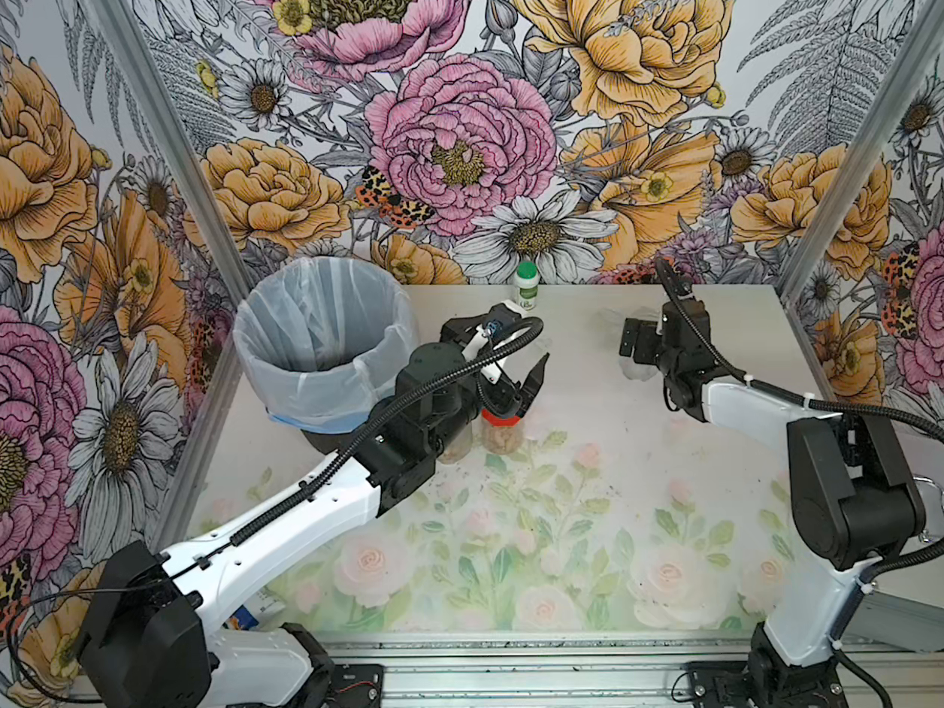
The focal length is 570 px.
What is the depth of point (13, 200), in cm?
66.8
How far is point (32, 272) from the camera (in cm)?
69.9
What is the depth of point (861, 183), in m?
1.034
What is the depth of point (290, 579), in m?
0.851
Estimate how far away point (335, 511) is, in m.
0.511
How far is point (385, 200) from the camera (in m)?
1.100
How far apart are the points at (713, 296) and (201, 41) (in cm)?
107.0
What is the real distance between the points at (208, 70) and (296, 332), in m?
0.439
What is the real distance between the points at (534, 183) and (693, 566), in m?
0.708
